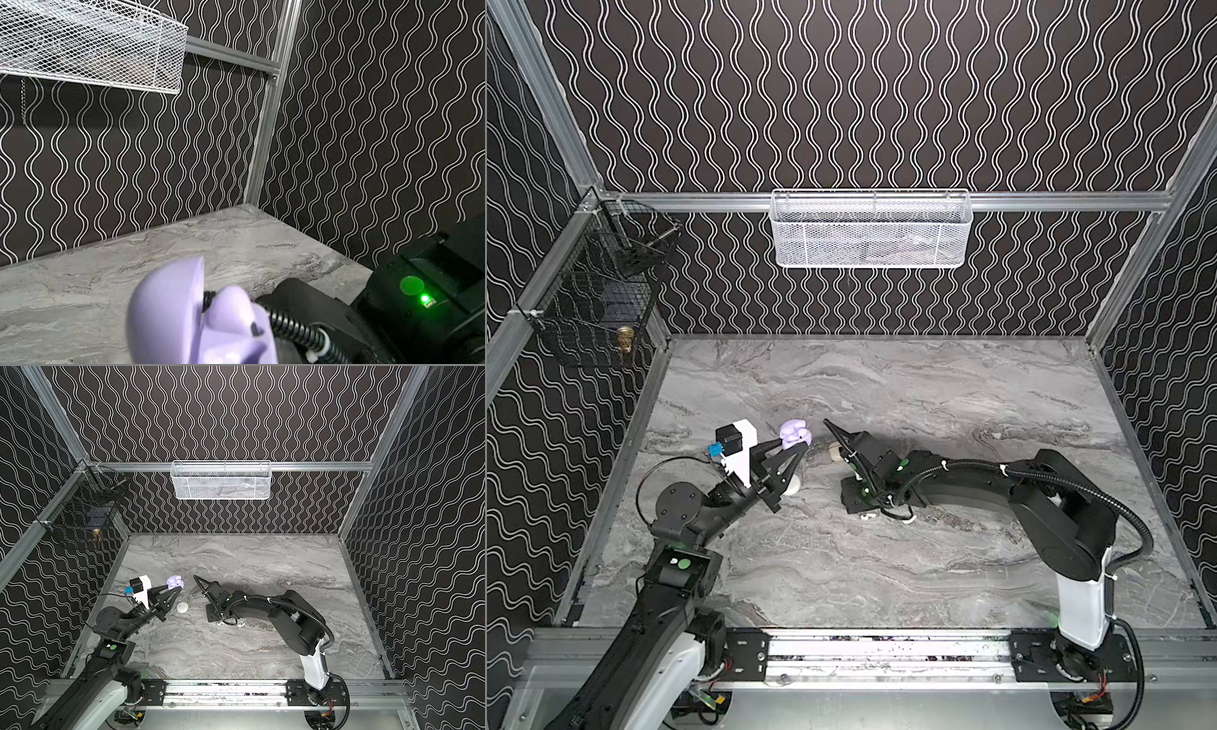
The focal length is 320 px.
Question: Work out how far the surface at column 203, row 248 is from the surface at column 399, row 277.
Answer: ~0.525 m

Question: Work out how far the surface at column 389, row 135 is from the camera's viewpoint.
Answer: ~0.764 m

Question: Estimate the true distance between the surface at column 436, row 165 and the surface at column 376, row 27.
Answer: ~0.339 m

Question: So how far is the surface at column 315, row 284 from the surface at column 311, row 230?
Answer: ~0.286 m

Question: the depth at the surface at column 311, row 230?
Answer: ~0.938 m

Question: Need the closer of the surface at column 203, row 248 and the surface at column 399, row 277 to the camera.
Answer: the surface at column 399, row 277

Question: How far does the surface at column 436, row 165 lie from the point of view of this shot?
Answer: ~0.703 m

